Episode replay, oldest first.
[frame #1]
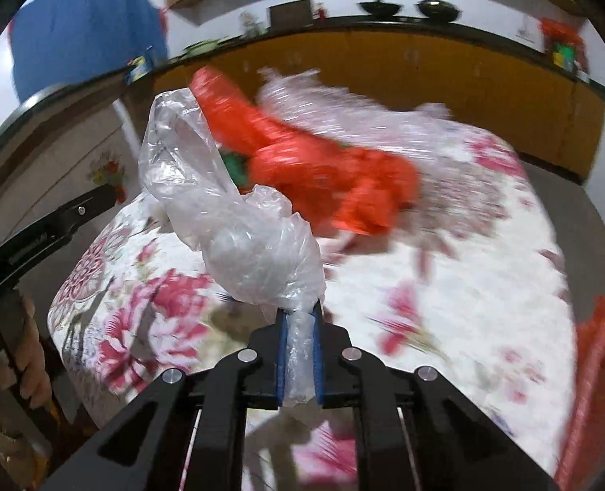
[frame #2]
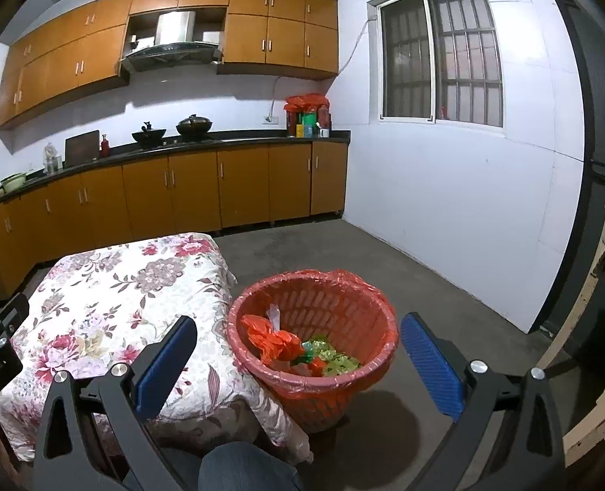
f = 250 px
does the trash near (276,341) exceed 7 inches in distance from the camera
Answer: yes
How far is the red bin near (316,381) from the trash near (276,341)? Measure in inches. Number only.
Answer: 3.3
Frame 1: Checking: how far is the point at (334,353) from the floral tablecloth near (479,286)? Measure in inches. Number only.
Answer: 5.1
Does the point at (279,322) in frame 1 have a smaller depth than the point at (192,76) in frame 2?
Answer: yes
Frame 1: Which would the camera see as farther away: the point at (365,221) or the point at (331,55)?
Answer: point at (331,55)
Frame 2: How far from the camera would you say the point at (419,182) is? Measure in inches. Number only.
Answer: 58.7
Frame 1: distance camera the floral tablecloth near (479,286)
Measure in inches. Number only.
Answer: 5.5
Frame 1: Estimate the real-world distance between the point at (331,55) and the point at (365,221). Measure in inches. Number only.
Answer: 62.4
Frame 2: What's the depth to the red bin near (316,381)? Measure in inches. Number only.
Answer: 10.6
